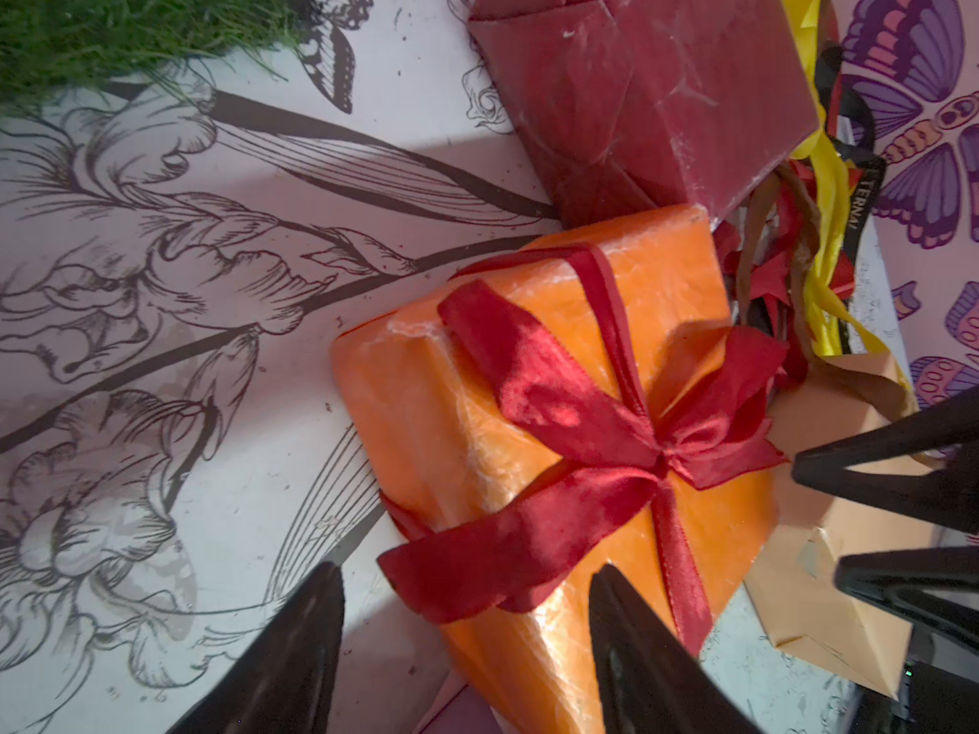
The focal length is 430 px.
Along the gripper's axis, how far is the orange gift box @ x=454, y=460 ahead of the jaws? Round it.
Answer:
About 2 centimetres
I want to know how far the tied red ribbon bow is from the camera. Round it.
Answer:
About 10 centimetres
